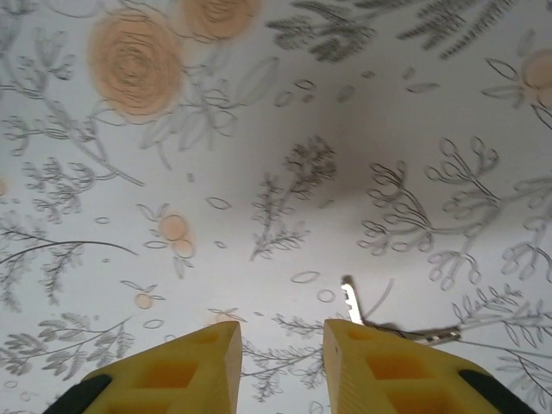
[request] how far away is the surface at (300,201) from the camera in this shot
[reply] ~127 mm
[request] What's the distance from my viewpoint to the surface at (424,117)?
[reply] ~109 mm
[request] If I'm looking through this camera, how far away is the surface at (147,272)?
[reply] ~152 mm
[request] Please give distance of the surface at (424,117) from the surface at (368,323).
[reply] ~80 mm
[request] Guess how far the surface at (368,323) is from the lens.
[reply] ~134 mm
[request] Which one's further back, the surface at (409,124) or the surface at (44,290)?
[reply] the surface at (44,290)
